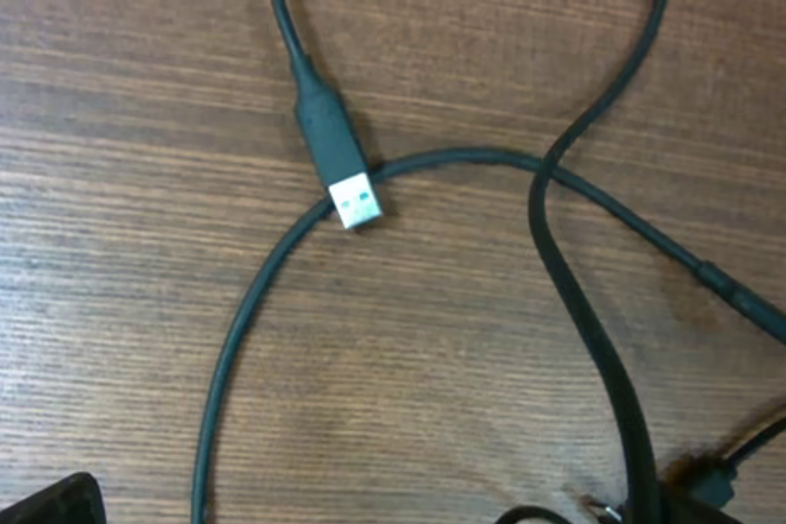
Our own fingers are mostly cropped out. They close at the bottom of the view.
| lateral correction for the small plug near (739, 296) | right |
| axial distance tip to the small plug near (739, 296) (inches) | 3 |
